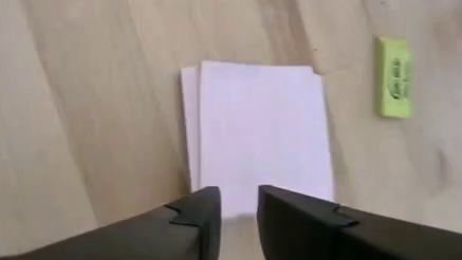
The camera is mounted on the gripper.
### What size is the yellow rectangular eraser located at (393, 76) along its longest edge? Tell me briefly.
The estimate for the length of the yellow rectangular eraser located at (393, 76) is 2.1 in.

